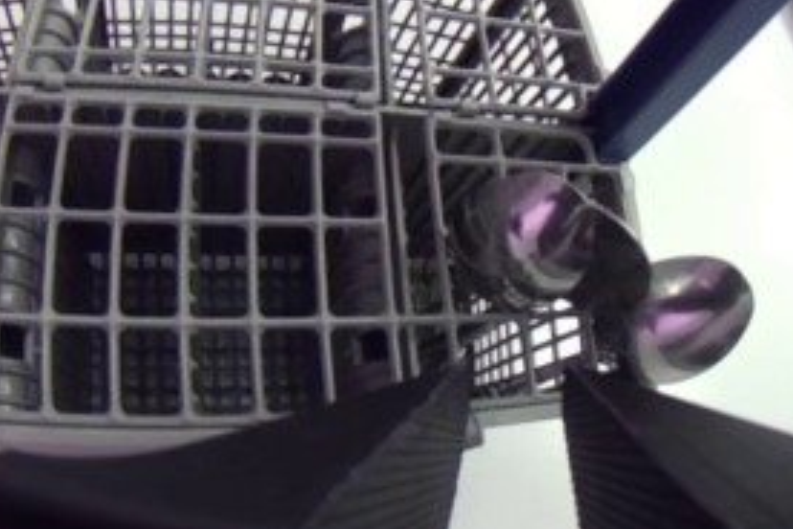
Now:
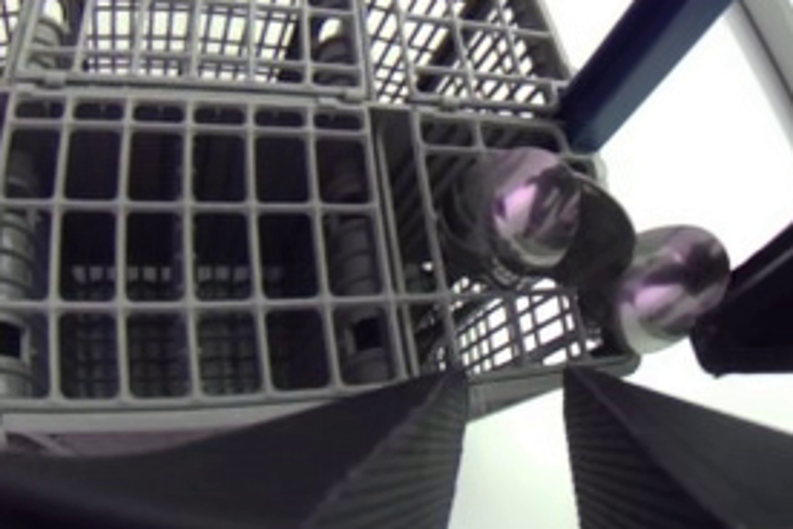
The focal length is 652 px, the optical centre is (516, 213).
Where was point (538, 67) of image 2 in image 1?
[569, 68]
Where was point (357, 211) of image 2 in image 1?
[364, 225]
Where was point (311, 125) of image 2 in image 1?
[318, 132]
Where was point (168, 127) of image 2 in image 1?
[169, 133]
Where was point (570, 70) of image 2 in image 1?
[602, 73]
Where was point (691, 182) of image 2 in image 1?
[733, 179]
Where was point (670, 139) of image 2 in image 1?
[714, 133]
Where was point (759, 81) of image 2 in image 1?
out of view
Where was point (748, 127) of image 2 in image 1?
out of view
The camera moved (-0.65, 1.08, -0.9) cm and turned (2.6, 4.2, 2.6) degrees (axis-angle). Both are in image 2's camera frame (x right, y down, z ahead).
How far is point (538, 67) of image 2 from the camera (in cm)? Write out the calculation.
Match in image 1: (569, 68)
Lens distortion: small
With the camera's turn undone = (569, 68) rotated by (-2.6, -4.2, -2.6) degrees = (515, 98)
Shift in y = 98 - 67 = 31 px
Pixels from centre = 98 - 213 = -115 px
Depth = (focal length · move down - pixels from centre · move ahead) / shift = (652 · 1.08 - (-115) · (-0.9)) / 31 = (704.16 - 103.5) / 31 = 600.66 / 31 = 19.4 cm
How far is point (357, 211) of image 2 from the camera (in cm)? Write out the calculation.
Match in image 1: (364, 225)
Lens distortion: small
With the camera's turn undone = (364, 225) rotated by (-2.6, -4.2, -2.6) degrees = (314, 263)
Shift in y = 263 - 211 = 52 px
Pixels from centre = 263 - 213 = 50 px
Depth = (focal length · move down - pixels from centre · move ahead) / shift = (652 · 1.08 - 50 · (-0.9)) / 52 = (704.16 - (-45)) / 52 = 749.16 / 52 = 14.4 cm
